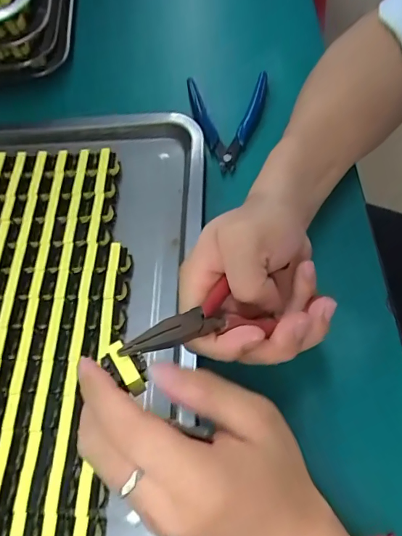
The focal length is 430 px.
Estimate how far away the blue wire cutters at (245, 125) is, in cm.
41.6
